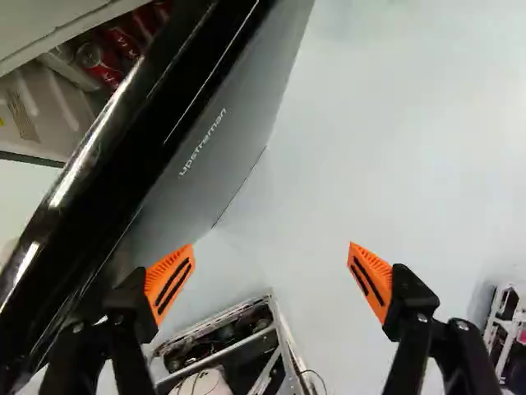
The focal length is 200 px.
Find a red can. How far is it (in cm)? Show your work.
Location: (99, 62)
Edges: (92, 75), (109, 52)
Apparent span = sqrt((109 - 92)**2 + (75 - 52)**2) = 29 px
True span ~ 5.9 cm
Depth = focal length * true span / apparent span = 200 * 5.9 / 29 = 40.7 cm
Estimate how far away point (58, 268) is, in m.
0.12
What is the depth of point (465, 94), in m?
1.04
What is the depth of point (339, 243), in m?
0.97
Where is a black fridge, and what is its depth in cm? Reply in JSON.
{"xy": [179, 136], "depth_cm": 13.9}
